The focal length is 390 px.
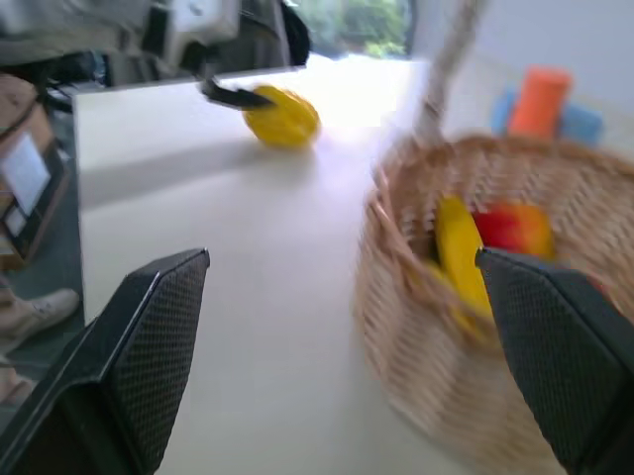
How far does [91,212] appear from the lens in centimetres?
36.4

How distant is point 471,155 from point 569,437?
0.792 ft

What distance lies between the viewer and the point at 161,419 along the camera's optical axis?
0.229 feet

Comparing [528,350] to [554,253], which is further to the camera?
[554,253]

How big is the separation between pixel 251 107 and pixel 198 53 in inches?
3.36

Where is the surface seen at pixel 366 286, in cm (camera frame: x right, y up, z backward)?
(3.0, -2.8, -21.8)

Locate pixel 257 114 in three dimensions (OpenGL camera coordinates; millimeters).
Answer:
(-60, 133, -426)

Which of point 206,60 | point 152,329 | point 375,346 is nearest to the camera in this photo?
point 152,329

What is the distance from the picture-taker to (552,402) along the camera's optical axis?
72 mm

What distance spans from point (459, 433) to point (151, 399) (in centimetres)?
17.6

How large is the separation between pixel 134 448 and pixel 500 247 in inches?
10.67

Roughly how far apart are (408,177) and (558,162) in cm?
11.9

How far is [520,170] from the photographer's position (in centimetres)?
28.7

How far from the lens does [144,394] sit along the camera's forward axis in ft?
0.209

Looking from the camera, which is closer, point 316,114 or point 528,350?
point 528,350

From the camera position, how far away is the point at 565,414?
68mm

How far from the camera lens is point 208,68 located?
13.77 inches

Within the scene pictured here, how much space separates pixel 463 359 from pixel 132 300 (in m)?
0.139

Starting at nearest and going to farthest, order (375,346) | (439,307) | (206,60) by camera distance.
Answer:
(439,307) < (375,346) < (206,60)

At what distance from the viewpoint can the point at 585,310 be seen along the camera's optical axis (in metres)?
0.066

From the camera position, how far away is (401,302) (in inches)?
6.98

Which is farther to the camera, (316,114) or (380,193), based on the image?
(316,114)

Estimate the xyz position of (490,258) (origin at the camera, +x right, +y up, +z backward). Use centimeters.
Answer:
(4.4, -0.6, -9.7)
